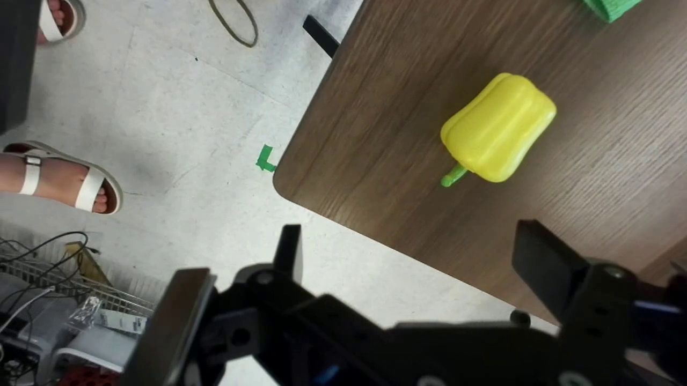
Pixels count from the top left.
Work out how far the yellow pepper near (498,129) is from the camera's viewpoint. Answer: 21.8 cm
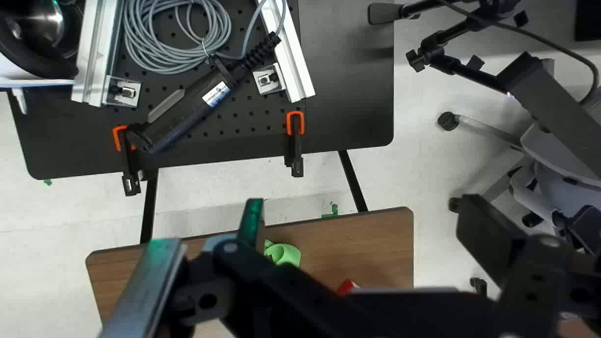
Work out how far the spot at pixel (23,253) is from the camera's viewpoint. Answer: 136.7 cm
